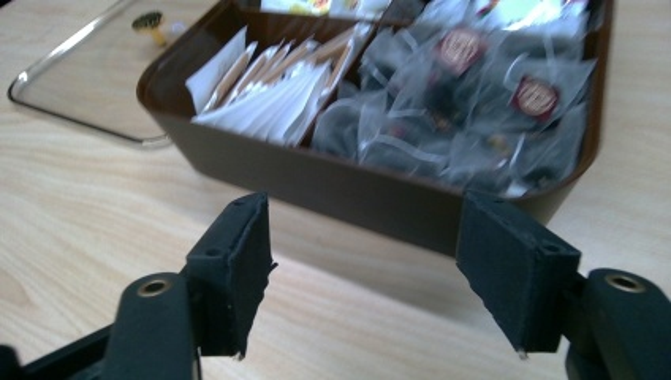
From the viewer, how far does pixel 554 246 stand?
0.069 m

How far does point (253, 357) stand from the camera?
6.80 inches

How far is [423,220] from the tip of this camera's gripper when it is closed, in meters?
0.060

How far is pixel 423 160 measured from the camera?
157mm

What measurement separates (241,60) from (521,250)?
0.235 metres

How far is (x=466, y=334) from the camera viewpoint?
0.162 m

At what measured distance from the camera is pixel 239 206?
90mm

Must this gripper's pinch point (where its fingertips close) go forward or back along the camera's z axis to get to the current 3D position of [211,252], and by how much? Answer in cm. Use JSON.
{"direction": "back", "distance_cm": 4.3}

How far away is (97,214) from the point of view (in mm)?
244

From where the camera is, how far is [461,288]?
0.572 feet

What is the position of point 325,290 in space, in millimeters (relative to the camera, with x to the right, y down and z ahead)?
(-5, 54, 186)

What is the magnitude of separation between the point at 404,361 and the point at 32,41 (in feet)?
1.809

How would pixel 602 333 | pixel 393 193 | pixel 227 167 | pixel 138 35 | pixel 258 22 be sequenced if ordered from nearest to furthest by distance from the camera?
1. pixel 602 333
2. pixel 393 193
3. pixel 227 167
4. pixel 258 22
5. pixel 138 35

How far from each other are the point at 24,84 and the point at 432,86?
0.429 metres

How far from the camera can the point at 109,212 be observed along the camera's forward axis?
0.243 metres

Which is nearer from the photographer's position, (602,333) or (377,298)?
(602,333)

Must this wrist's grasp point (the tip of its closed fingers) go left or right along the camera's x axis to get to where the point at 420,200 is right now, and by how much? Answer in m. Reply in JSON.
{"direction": "right", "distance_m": 0.028}

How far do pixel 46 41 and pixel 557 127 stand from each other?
21.43 inches

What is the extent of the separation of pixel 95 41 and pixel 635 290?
50.7 centimetres

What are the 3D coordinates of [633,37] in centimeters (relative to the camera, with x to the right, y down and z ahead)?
(22.5, -11.5, 25.7)

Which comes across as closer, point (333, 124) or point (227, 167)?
point (333, 124)

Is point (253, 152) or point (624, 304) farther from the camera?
point (253, 152)

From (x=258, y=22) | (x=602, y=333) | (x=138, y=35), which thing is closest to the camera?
(x=602, y=333)

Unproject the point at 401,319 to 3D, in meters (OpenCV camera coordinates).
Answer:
(0.033, 0.064, 0.171)

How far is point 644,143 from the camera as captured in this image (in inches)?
8.05

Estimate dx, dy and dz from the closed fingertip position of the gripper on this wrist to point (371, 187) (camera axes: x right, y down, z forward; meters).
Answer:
(0.008, -0.007, 0.045)

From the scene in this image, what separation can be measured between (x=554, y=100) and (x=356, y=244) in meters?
0.123
